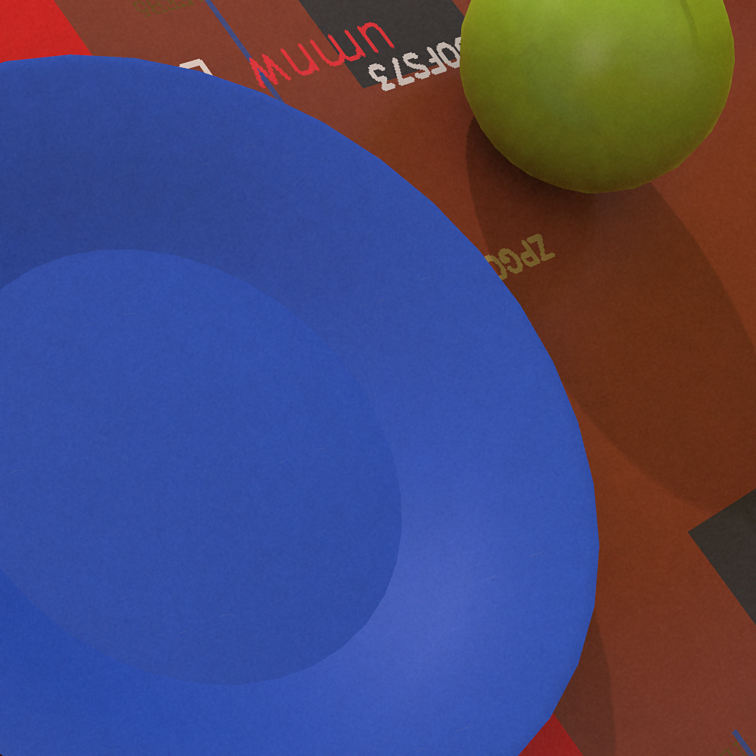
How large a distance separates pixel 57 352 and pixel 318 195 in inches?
3.24

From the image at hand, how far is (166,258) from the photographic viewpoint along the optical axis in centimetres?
47.0

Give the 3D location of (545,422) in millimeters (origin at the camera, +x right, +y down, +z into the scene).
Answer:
(40, 10, 478)

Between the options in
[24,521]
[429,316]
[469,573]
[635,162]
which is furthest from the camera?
[635,162]

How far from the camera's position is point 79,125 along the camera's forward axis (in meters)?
0.462

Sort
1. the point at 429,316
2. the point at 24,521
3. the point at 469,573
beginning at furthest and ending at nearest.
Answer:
the point at 429,316 > the point at 469,573 > the point at 24,521

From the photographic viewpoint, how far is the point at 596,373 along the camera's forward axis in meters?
0.526

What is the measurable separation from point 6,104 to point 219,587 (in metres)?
0.118

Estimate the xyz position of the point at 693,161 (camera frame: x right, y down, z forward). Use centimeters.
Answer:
(9.3, -6.4, 59.4)

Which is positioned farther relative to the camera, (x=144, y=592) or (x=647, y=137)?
(x=647, y=137)

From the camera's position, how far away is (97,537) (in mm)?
421

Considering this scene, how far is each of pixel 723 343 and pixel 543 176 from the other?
0.235 feet

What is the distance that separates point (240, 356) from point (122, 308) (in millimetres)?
30

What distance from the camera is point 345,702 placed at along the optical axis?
0.424 metres

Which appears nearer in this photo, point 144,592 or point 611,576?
point 144,592

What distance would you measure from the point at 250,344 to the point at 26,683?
4.46 inches

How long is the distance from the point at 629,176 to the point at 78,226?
0.496 ft

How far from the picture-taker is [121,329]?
17.82 inches

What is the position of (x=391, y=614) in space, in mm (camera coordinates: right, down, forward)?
(3, 52, 446)

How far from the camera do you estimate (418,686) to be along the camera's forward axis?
1.414 ft

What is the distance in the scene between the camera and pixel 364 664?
0.434 m

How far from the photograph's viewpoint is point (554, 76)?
50.8cm
